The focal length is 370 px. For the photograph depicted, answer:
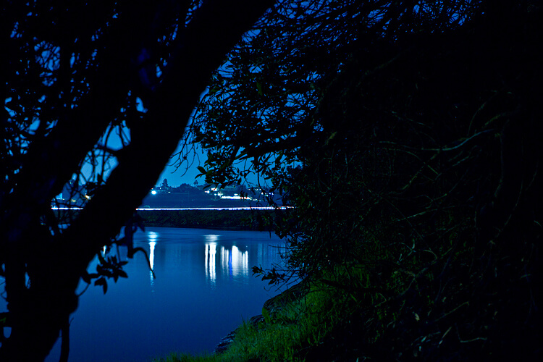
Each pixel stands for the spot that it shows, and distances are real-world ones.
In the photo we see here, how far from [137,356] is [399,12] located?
37.4 feet

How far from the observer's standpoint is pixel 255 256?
24812 millimetres

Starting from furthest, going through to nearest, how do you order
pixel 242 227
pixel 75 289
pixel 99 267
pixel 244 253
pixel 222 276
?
pixel 242 227, pixel 244 253, pixel 222 276, pixel 99 267, pixel 75 289

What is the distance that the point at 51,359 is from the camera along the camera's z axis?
35.0ft

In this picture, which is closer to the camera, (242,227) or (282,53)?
(282,53)

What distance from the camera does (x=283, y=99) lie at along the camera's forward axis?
193 inches

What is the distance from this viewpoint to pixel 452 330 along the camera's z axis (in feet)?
9.12

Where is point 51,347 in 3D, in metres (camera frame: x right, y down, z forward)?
(-1.06, 0.80, 1.79)

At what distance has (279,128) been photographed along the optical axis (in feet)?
16.1

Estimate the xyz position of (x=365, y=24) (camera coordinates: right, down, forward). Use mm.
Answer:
(1215, -2023, 4785)

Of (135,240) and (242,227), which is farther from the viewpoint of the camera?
(242,227)

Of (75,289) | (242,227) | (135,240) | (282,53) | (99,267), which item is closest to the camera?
(75,289)

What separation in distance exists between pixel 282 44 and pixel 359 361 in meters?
3.77

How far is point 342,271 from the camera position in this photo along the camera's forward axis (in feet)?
22.2

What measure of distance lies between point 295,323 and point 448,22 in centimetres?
558

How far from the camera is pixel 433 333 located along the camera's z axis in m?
2.78

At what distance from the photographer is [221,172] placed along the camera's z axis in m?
4.86

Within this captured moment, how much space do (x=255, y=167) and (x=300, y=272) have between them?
4.87ft

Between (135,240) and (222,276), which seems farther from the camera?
(135,240)

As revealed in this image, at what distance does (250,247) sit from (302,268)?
82.1ft

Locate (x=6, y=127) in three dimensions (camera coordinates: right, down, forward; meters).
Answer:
(-1.83, -0.37, 2.56)

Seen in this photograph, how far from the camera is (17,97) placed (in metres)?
2.77

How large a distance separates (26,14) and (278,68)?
288 centimetres
